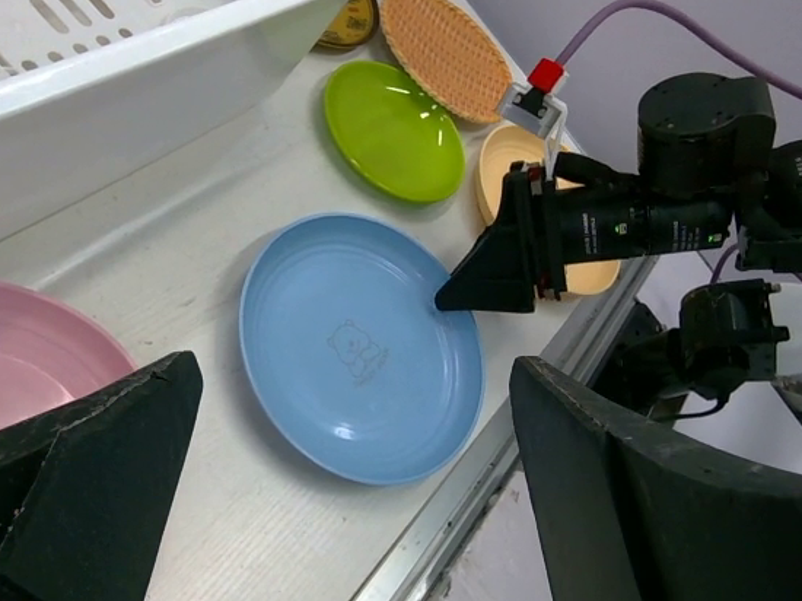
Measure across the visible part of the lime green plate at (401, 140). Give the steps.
True size ≈ 15.0 cm
Opposite edges: (333, 76), (454, 191)
Size in pixels = √((454 - 333)² + (191 - 76)²) = 167 px
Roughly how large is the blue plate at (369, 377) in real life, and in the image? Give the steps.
True size ≈ 19.9 cm
Opposite edges: (289, 226), (431, 471)
Size in pixels = √((431 - 289)² + (471 - 226)²) = 283 px
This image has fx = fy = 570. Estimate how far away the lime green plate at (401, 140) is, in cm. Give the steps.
Depth = focal length × true size / size in pixels = 570 × 15.0 / 167 = 51.2 cm
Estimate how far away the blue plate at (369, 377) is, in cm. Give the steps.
Depth = focal length × true size / size in pixels = 570 × 19.9 / 283 = 40.1 cm
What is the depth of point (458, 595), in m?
0.394
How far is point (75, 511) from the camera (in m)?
0.090
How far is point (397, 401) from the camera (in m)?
0.422
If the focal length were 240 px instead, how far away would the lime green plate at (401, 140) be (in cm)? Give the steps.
Depth = focal length × true size / size in pixels = 240 × 15.0 / 167 = 21.6 cm
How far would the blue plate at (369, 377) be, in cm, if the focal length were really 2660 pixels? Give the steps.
Depth = focal length × true size / size in pixels = 2660 × 19.9 / 283 = 187.0 cm
